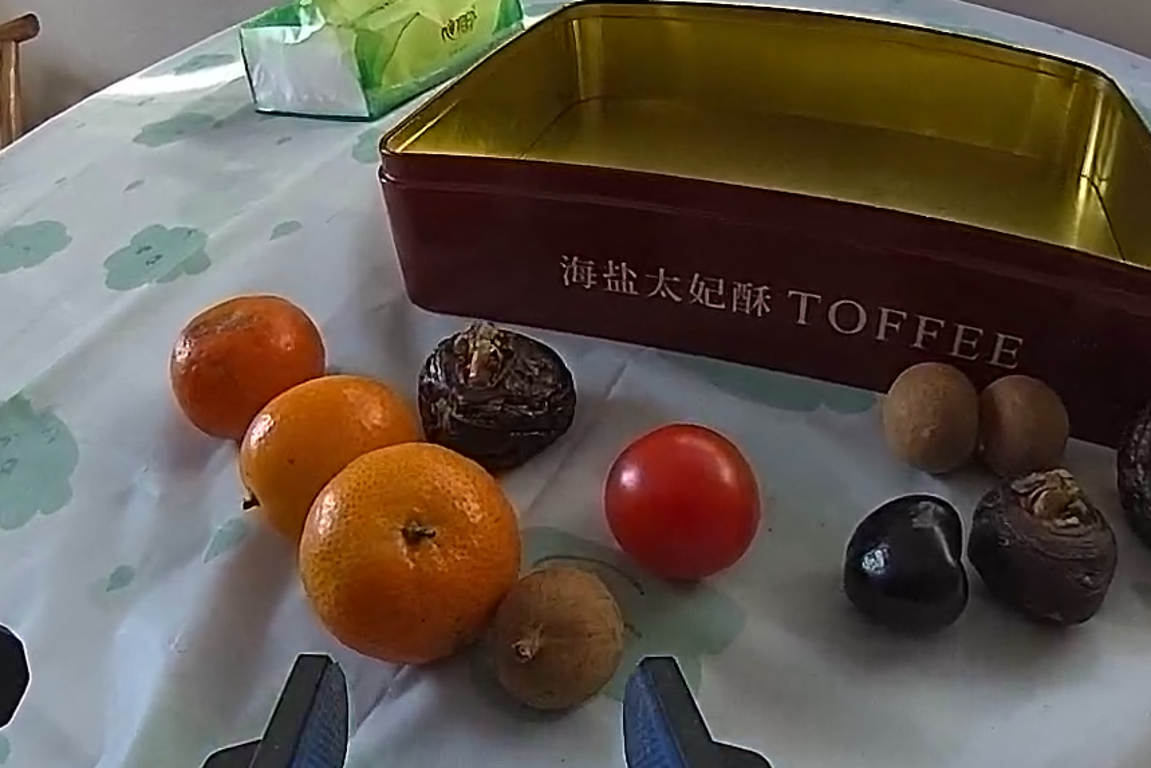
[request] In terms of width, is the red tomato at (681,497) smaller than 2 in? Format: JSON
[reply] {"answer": true}
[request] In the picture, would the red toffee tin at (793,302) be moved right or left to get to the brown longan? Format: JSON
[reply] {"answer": "left"}
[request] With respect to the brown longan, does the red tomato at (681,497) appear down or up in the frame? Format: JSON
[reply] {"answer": "up"}
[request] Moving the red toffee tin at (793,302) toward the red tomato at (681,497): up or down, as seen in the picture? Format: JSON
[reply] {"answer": "down"}
